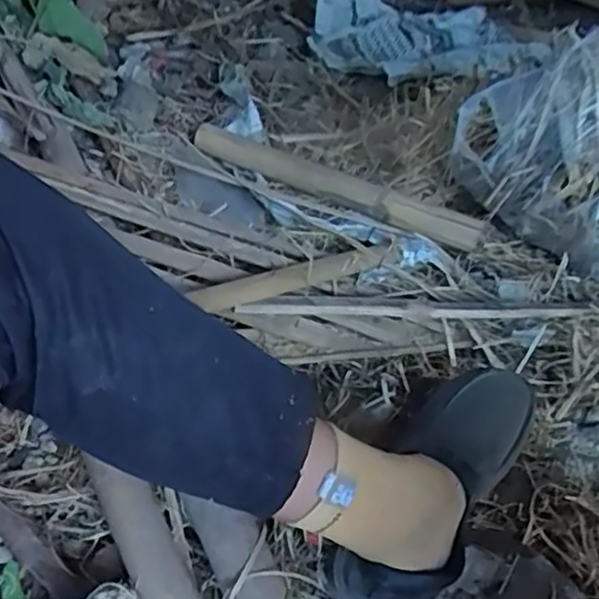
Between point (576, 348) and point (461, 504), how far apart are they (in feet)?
0.923

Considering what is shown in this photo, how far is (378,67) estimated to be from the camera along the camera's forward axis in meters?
1.234

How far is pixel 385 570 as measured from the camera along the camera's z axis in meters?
0.522

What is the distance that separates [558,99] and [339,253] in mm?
306

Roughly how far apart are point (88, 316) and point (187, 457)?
11.9 centimetres

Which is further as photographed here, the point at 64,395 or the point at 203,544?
the point at 203,544

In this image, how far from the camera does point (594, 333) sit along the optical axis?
0.743m

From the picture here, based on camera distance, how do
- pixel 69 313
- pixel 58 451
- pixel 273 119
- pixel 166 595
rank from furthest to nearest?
pixel 273 119
pixel 58 451
pixel 166 595
pixel 69 313

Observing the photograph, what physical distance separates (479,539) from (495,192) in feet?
1.496

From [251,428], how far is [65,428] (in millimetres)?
126

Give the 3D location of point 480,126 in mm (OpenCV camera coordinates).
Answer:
(232, -222, 907)

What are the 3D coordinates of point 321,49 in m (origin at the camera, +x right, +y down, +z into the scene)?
(0.041, -0.484, 1.356)

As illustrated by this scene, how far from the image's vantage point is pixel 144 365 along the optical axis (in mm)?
413

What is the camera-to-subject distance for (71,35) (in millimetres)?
1066

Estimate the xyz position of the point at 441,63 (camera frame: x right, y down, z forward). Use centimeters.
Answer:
(25.5, -42.5, 127.5)

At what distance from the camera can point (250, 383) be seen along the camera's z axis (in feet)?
1.523

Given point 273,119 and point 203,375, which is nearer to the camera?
point 203,375

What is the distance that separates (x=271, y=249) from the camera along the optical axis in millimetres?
808

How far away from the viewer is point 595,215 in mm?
816

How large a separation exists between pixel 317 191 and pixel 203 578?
22.30 inches

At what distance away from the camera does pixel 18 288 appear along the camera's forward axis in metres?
0.357

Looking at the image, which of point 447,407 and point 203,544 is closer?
point 203,544

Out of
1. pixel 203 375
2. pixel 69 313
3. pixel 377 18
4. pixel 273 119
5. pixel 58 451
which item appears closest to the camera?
pixel 69 313
